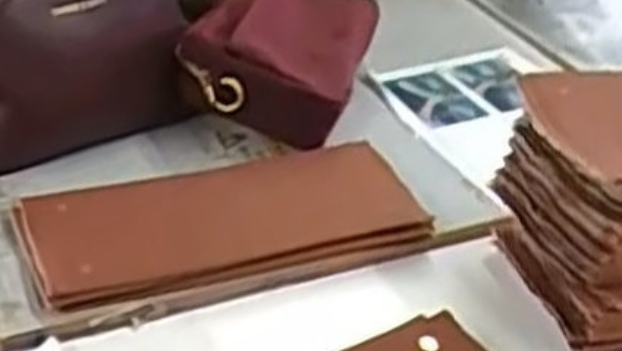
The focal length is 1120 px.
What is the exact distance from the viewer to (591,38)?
3.043 feet

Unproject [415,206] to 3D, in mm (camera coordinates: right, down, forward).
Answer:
(67, 20, 723)

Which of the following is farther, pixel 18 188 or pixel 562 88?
pixel 18 188

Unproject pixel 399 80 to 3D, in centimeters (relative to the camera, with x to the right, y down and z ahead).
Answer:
(7.1, -7.6, 91.0)

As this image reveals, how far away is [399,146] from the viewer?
0.828 meters

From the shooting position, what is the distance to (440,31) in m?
0.970

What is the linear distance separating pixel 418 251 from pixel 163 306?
17.1 centimetres

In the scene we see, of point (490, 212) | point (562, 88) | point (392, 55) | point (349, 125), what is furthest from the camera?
point (392, 55)

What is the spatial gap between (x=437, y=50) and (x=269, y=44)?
20.4 cm

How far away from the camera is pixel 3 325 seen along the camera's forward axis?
646 mm

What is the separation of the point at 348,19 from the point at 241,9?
0.283 feet

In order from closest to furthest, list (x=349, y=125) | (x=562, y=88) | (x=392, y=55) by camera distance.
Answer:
(x=562, y=88) → (x=349, y=125) → (x=392, y=55)

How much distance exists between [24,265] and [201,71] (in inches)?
7.57

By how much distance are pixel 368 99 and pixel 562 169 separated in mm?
274

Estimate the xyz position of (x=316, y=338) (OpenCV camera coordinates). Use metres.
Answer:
(0.003, 0.102, 0.698)

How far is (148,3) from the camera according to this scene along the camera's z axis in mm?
793

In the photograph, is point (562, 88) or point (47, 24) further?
point (47, 24)

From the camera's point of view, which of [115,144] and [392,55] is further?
[392,55]

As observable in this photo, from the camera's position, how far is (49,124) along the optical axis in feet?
2.546

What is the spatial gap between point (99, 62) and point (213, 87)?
0.277ft

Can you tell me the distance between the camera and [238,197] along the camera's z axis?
28.65 inches

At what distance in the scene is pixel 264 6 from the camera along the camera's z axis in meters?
0.835

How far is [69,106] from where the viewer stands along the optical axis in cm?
78.4
